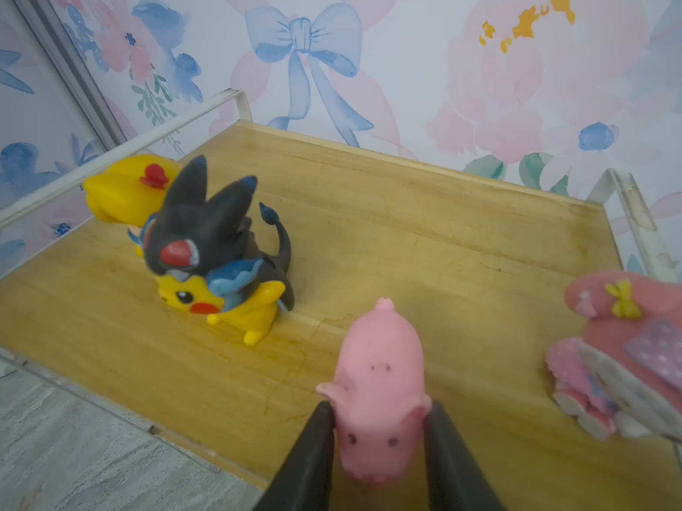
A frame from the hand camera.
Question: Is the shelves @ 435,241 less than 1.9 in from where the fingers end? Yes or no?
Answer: no

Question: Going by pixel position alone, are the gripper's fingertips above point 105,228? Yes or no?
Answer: no

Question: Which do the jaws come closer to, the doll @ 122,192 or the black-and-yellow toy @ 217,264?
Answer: black-and-yellow toy

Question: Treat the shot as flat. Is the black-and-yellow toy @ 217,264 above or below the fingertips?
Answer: above

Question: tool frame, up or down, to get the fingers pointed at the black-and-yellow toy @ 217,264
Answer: up

